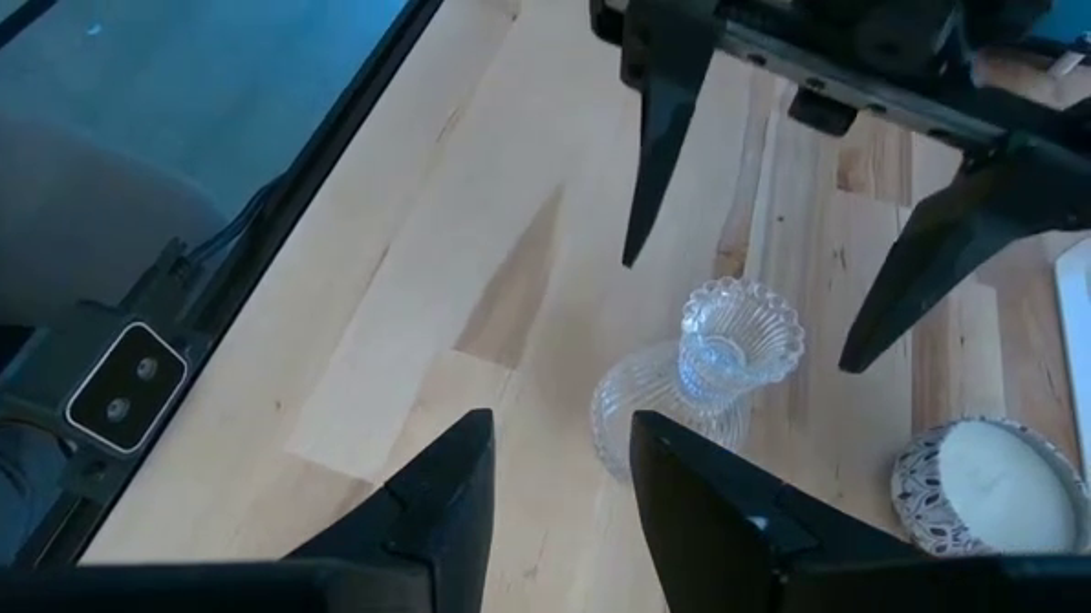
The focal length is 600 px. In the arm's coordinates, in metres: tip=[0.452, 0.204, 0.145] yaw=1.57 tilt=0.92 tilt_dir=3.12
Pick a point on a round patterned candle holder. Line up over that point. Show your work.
Round patterned candle holder: pixel (938, 529)
Spot straight below the gripper: (535, 575)
Gap right in the picture ≈ 0.156 m
Gap up in the picture ≈ 0.014 m
Picture right, in the arm's axes = (cos(yaw), sin(yaw)) = (cos(1.57), sin(1.57)) = (0.001, 1.000)
Picture up, in the arm's axes = (-sin(yaw), cos(yaw)) = (-1.000, 0.001)
Move = gap right × picture right + gap up × picture up = 0.156 × (0.001, 1.000) + 0.014 × (-1.000, 0.001) = (-0.014, 0.156) m
Target = tip + move = (0.452, 0.204) + (-0.014, 0.156) = (0.438, 0.360) m
Distance to move = √((-0.014)² + 0.156²) = 0.157 m
Lined up already (within 0.02 m)? 0.157 ≥ 0.02, so no
